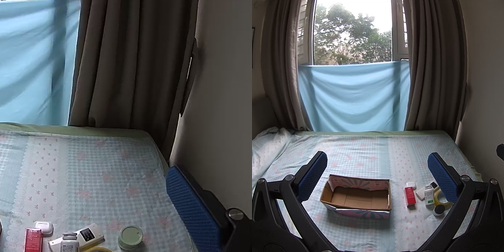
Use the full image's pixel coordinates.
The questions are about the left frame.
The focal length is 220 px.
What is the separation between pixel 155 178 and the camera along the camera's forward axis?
848mm

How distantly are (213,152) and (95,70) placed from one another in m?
0.635

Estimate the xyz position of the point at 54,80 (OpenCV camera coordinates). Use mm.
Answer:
(-394, -252, 1161)

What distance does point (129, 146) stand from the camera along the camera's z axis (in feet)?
3.283

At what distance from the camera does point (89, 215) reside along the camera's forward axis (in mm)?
656

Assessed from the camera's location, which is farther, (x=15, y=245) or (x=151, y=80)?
(x=151, y=80)

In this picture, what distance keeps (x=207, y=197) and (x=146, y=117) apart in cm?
110.0

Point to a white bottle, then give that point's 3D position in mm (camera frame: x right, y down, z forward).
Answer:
(70,251), at (-121, 322, 484)

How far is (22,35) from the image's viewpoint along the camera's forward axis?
98.9cm

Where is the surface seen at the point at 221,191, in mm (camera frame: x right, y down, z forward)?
(391, 257, 797)

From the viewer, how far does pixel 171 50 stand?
980 mm

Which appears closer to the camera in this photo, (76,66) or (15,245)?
(15,245)

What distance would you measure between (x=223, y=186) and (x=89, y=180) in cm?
52.1

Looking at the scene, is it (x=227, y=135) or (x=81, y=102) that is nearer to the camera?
(x=227, y=135)

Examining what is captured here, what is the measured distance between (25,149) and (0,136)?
15.0cm

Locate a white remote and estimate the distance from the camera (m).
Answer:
[81,237], 0.567 m

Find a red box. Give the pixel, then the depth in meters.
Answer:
(34, 246), 0.487 meters

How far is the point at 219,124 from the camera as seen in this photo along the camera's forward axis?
0.842 metres

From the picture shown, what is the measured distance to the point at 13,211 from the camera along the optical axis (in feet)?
1.950

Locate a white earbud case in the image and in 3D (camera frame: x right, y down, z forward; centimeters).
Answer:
(43, 228), at (-22.1, 30.5, 56.6)

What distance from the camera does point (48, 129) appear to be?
100.1 centimetres
